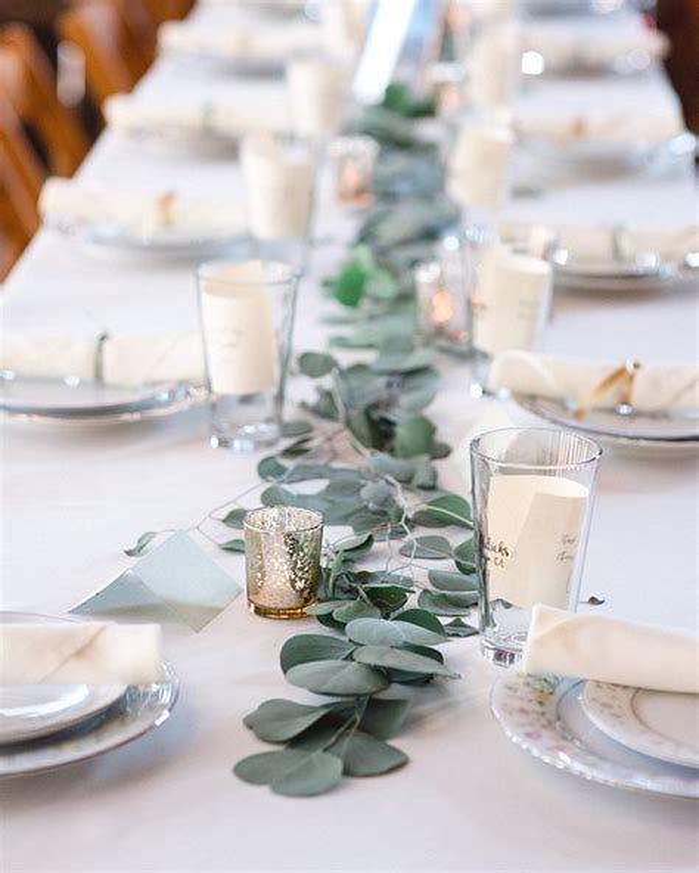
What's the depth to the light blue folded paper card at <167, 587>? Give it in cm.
186.3 cm

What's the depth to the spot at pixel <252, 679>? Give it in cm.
173.6 cm

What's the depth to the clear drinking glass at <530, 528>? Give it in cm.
173.7 cm

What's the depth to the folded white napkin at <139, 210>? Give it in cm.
287.3 cm

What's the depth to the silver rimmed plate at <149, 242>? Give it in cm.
277.6 cm

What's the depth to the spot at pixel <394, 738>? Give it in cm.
166.1 cm

